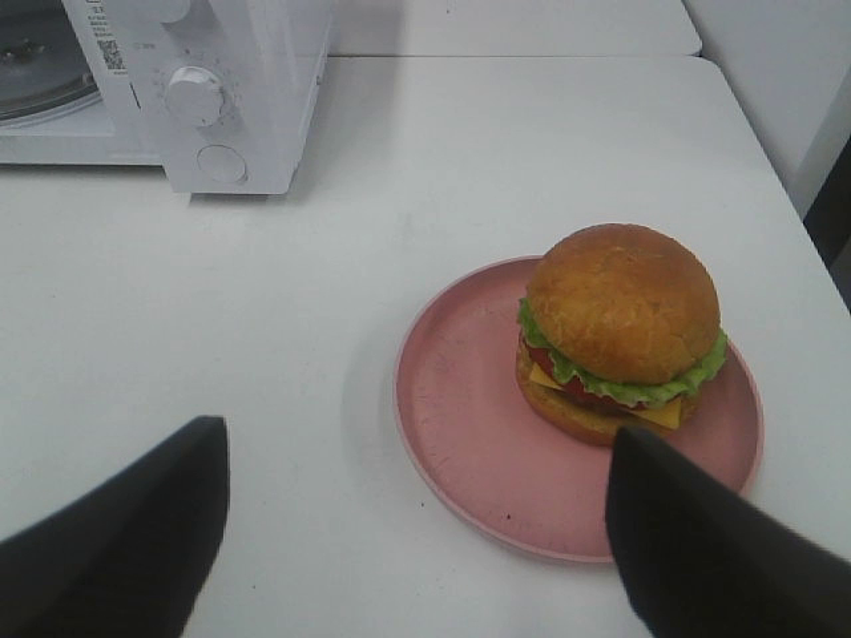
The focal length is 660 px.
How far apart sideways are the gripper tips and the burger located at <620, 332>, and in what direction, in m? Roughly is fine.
Right: 0.10 m
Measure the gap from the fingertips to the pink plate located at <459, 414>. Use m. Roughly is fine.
0.27 m
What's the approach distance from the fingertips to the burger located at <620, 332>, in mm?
195 mm
